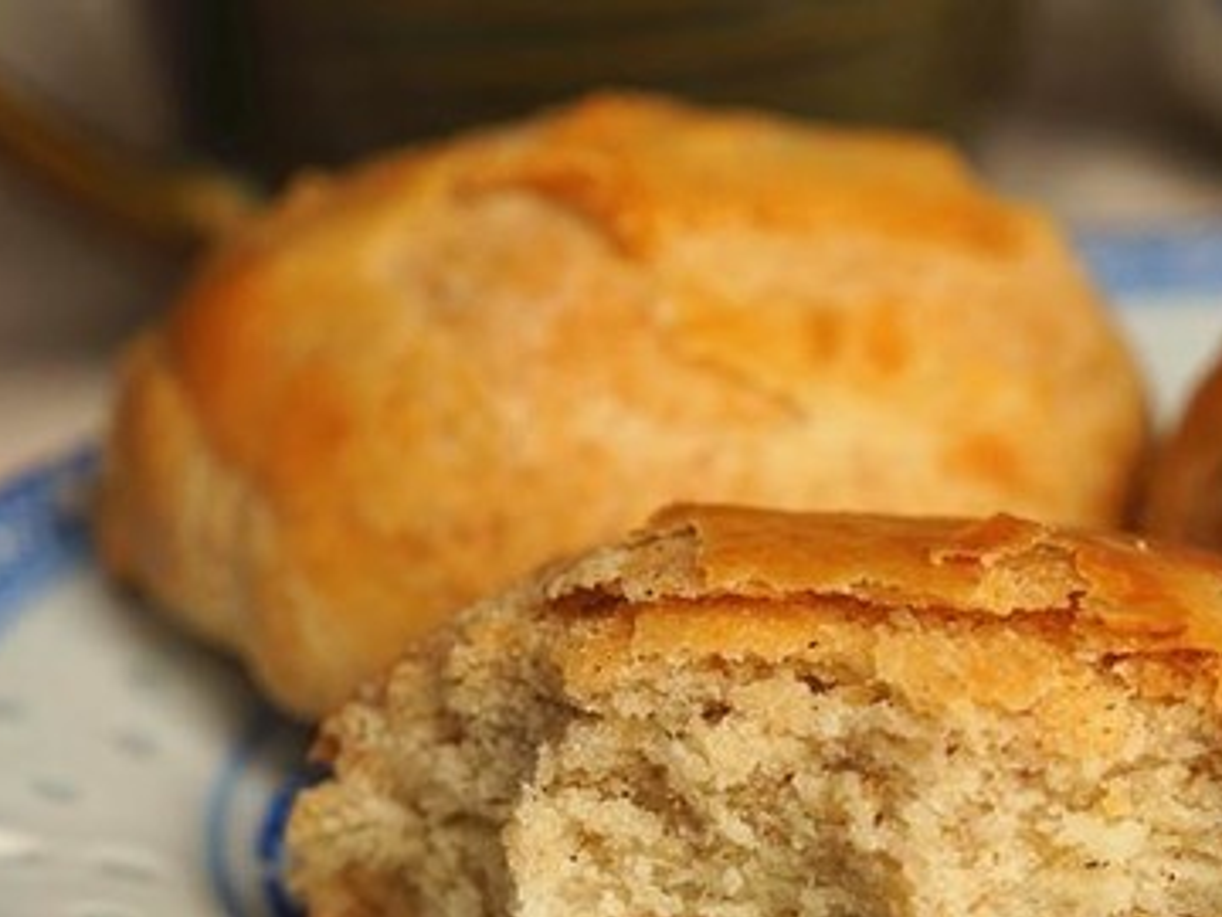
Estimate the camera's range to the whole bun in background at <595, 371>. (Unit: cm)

Approximately 24 cm.

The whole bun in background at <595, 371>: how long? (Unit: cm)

Approximately 6 cm.

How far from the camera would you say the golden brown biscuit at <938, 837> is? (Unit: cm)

Approximately 20 cm.

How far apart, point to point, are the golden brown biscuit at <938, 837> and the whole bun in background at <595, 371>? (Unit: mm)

Approximately 58 mm.

